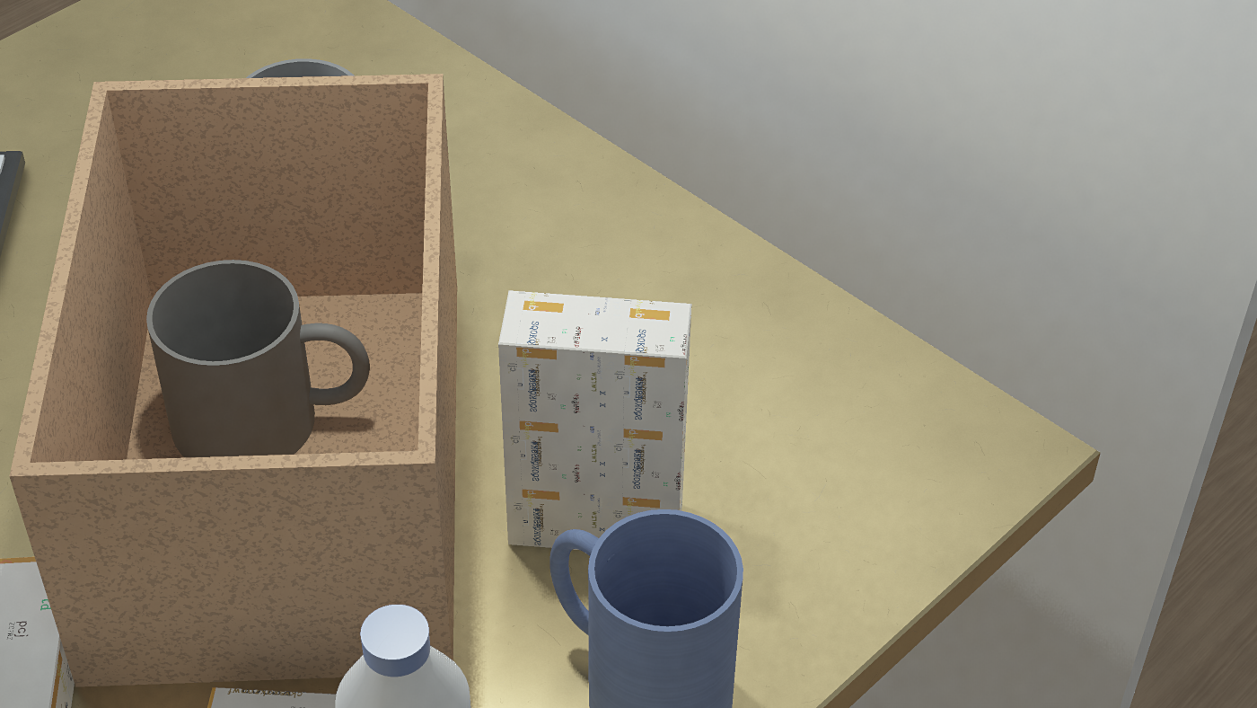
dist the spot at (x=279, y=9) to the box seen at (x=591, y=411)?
0.58 m.
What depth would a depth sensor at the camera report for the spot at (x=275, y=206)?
1.23 m.
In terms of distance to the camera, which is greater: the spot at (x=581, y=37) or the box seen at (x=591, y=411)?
The spot at (x=581, y=37).
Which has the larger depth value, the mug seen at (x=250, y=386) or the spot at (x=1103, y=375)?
The spot at (x=1103, y=375).
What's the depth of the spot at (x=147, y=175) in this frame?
1.20 m.
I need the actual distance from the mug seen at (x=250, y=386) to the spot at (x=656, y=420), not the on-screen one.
0.24 m.
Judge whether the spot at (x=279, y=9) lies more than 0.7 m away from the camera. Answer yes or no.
Yes.
